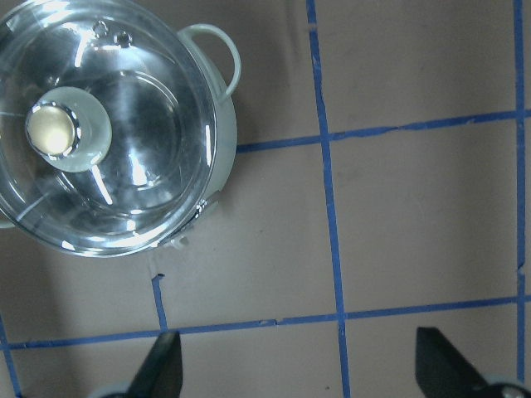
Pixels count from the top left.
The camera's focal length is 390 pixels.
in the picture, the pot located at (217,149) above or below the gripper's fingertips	Above.
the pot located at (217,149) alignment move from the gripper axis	Left 6 centimetres and up 8 centimetres.
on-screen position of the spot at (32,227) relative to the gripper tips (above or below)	Above.
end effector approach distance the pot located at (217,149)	21 centimetres.
